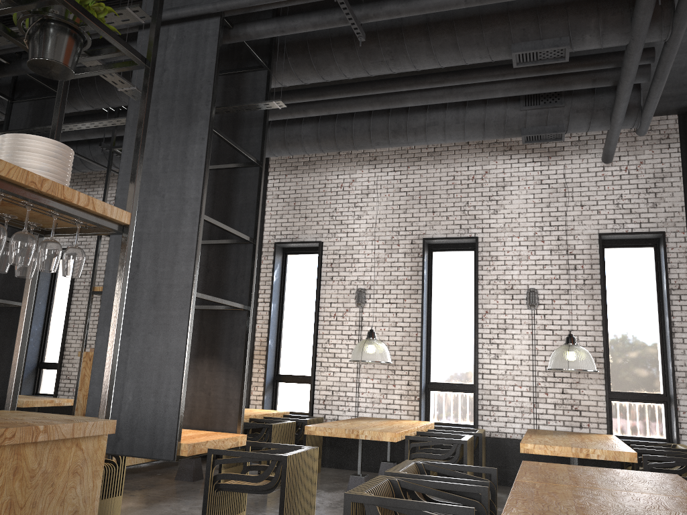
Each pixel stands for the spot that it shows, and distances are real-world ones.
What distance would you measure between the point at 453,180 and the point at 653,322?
334 centimetres

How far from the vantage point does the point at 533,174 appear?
855cm

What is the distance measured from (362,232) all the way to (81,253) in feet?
21.7

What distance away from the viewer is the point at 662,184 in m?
7.96

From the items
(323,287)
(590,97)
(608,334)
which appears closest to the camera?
(590,97)

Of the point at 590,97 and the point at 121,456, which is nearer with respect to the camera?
the point at 121,456

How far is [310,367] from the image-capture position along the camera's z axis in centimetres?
931

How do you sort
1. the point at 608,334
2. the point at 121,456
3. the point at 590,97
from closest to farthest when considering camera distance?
the point at 121,456
the point at 590,97
the point at 608,334

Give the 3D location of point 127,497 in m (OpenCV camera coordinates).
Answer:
(-2.16, 2.52, 5.94)

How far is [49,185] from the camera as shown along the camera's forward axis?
2.49m

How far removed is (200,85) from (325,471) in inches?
221

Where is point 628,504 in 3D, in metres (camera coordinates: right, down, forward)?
(1.36, 1.24, 2.85)

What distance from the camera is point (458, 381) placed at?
336 inches

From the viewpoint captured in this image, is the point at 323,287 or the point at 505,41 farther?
the point at 323,287

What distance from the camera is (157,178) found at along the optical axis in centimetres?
487

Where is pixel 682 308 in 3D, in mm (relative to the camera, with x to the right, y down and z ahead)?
(4312, 799, 7563)

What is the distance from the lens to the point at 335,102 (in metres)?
7.30

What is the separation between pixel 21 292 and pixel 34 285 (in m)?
3.75

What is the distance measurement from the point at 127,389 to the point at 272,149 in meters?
4.52

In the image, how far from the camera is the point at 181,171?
15.8ft

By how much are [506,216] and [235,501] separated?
556 cm

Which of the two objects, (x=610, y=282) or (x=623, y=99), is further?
(x=610, y=282)

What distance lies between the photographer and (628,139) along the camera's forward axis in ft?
27.0
